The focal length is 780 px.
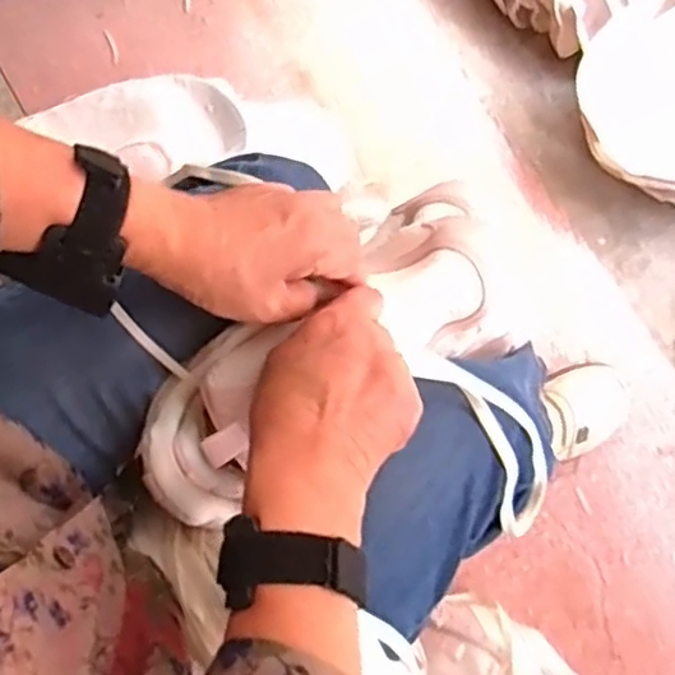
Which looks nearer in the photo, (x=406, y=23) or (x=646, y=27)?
(x=646, y=27)

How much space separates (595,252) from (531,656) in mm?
463

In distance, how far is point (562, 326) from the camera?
0.954 meters

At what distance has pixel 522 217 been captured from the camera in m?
0.946

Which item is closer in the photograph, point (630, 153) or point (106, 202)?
point (106, 202)

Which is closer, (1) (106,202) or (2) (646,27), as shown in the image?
(1) (106,202)

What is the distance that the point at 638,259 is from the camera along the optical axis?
988 millimetres

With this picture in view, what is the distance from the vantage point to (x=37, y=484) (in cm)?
41.6

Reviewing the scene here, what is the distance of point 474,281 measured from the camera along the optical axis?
0.447 m

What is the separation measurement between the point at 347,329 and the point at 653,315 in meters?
0.701

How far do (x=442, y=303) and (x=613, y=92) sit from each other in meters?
0.557

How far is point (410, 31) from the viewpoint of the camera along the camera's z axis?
0.984m

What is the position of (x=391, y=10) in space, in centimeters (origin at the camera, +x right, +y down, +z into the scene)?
(7.0, -42.5, 98.4)

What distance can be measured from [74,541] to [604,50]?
793mm

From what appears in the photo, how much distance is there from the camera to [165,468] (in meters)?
0.434

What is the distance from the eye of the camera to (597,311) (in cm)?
96.5

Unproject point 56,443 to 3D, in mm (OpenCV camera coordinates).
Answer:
(-159, 60, 433)

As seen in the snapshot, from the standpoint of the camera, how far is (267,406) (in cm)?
37.2

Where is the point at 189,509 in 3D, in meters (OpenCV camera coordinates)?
(-0.082, 0.094, 0.433)

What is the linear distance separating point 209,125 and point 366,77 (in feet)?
1.237

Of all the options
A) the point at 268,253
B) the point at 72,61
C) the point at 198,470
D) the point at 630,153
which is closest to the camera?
the point at 268,253

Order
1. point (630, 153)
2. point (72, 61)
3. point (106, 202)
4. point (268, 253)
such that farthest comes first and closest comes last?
point (72, 61) > point (630, 153) > point (268, 253) > point (106, 202)

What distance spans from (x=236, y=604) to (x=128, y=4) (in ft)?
2.761
